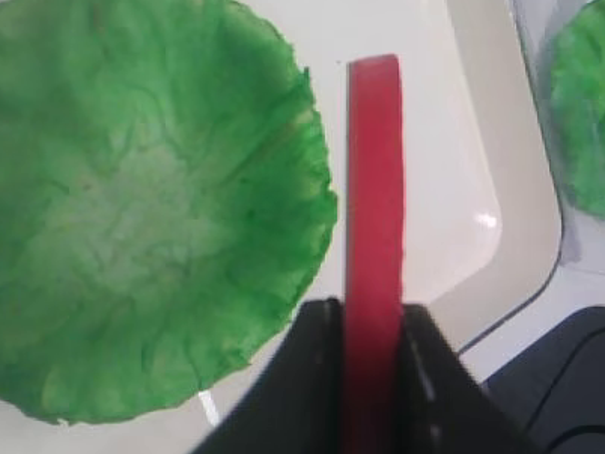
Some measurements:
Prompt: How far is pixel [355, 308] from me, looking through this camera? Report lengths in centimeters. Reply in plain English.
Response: It's roughly 10.5 cm from the lens.

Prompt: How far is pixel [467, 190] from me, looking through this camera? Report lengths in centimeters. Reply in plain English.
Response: It's roughly 27.9 cm from the lens.

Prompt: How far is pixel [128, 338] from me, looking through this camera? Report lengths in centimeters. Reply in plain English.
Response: It's roughly 19.5 cm from the lens.

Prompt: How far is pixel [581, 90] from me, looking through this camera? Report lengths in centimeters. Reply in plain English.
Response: It's roughly 28.3 cm from the lens.

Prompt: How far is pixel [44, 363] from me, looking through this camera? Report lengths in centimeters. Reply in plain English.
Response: It's roughly 18.5 cm from the lens.

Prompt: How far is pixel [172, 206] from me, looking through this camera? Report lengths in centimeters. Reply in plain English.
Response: It's roughly 19.6 cm from the lens.

